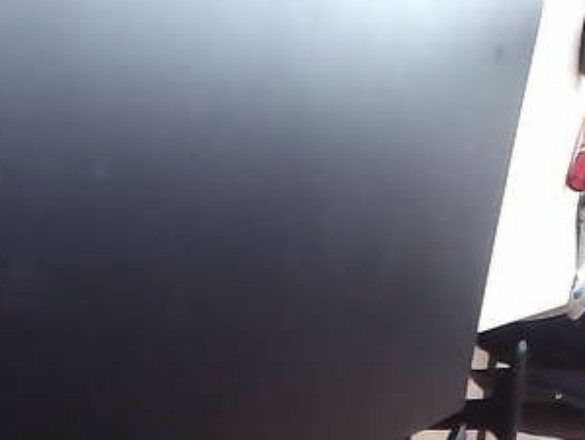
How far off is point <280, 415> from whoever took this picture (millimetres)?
126 mm
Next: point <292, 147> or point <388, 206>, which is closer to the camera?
Point <292, 147>
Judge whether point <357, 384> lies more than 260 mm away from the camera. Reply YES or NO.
NO
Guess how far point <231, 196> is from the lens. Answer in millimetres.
101 mm
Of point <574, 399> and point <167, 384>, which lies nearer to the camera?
Point <167, 384>
